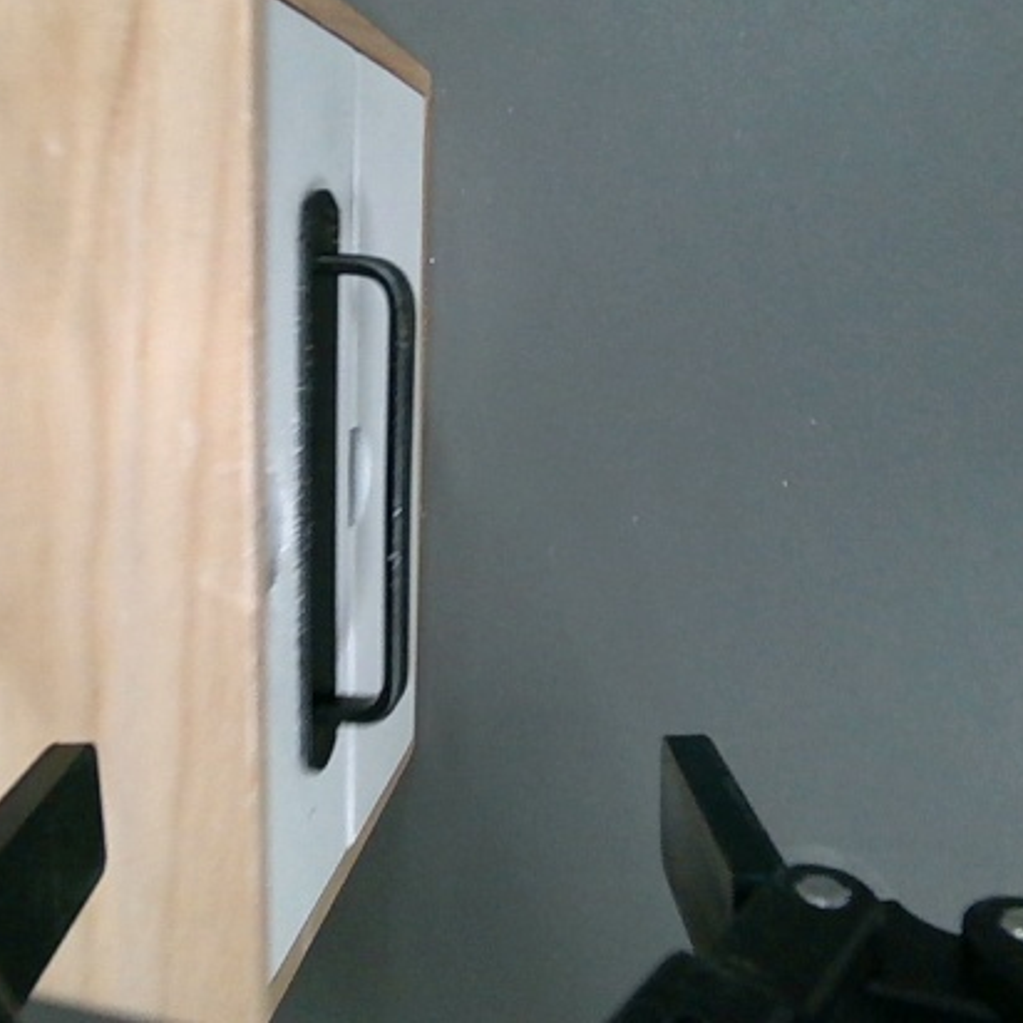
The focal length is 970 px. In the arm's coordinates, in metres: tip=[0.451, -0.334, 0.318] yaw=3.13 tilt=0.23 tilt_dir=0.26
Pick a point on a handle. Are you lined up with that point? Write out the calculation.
Handle: at (401, 492)
Spot straight below the gripper: (567, 467)
Gap right in the picture ≈ -0.049 m
Gap up in the picture ≈ 0.013 m (measured in the arm's xy plane; from this camera angle, the point appears below the landing spot)
Picture right, in the arm's axes = (cos(yaw), sin(yaw)) = (cos(3.13), sin(3.13)) = (-1.000, 0.012)
Picture up, in the arm's axes = (-sin(yaw), cos(yaw)) = (-0.012, -1.000)
Move = gap right · picture right + gap up · picture up = -0.049 · (-1.000, 0.012) + 0.013 · (-0.012, -1.000) = (0.049, -0.014) m
New position = tip + move = (0.451, -0.334) + (0.049, -0.014) = (0.500, -0.348) m
Distance to move = √(0.049² + (-0.014)²) = 0.051 m
Lined up (within 0.02 m)? 0.051 ≥ 0.02, so no
